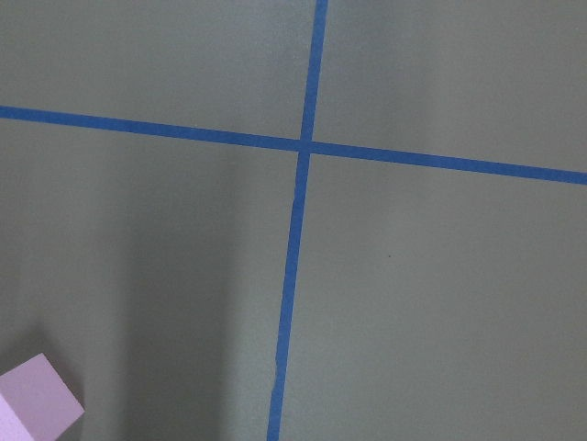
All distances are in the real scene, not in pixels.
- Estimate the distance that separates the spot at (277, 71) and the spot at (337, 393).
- 277 mm
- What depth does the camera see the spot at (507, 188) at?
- 361 mm
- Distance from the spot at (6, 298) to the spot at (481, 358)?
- 404 mm
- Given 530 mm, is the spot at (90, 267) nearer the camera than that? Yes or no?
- yes
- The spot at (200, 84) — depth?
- 358 mm
